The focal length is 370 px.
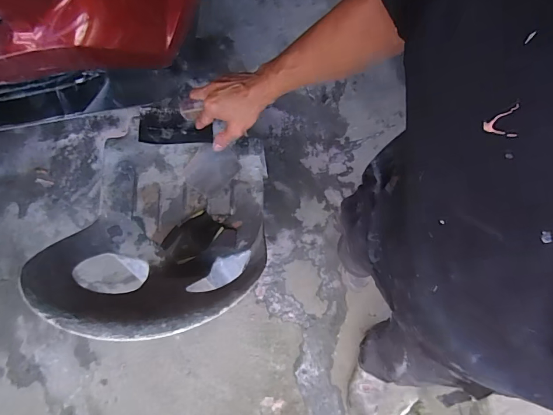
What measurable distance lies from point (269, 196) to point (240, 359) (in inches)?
22.83

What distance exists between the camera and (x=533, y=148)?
0.574 feet

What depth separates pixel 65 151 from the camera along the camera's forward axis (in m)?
1.348

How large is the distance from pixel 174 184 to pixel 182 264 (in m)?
0.208

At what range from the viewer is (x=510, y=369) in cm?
27.7

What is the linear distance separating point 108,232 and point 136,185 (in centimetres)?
13.1

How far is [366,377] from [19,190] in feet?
4.413

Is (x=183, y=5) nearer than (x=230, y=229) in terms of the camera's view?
No

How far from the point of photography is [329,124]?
145.5 centimetres

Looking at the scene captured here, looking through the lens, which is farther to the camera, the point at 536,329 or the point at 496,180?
the point at 536,329

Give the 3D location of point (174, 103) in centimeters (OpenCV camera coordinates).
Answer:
(-39.4, -40.0, 141.6)

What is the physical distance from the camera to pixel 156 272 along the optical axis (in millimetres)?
860

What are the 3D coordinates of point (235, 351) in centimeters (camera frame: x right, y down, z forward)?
(-14.0, 48.9, 125.3)

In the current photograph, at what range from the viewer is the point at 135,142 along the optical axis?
934mm

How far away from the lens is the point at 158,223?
0.911 m

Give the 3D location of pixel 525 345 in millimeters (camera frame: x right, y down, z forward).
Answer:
(170, 94, 251)

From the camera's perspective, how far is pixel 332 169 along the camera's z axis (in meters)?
1.406

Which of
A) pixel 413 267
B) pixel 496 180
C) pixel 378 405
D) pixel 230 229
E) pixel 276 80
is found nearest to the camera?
pixel 496 180

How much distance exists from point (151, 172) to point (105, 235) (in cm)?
18.7

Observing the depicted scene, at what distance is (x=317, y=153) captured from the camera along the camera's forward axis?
1.411m

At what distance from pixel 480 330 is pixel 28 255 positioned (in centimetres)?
140.4

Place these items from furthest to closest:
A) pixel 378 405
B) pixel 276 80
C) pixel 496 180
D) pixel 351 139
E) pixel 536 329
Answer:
pixel 351 139, pixel 378 405, pixel 276 80, pixel 536 329, pixel 496 180

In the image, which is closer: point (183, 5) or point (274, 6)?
point (183, 5)
